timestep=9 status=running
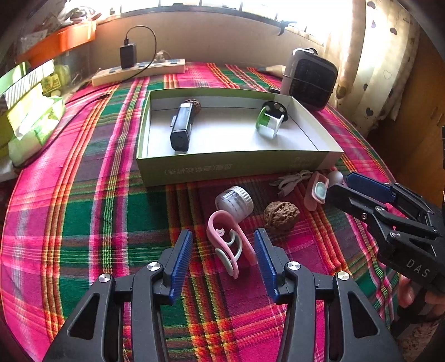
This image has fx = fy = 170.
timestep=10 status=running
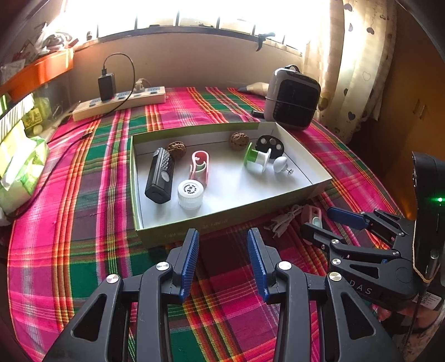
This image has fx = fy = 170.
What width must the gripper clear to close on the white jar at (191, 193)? 0.026 metres
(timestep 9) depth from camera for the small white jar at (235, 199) 0.127 metres
